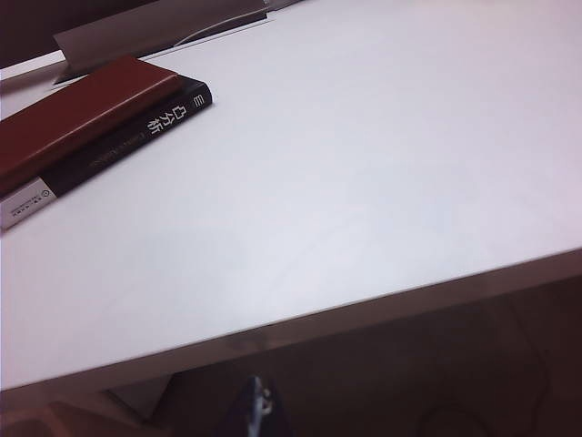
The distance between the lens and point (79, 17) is 28.7 in.
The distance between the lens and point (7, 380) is 10.0 in.
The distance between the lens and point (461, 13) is 18.8 in.
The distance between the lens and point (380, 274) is 9.5 in.
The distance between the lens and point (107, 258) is 12.5 in.
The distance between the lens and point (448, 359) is 37.2 in.
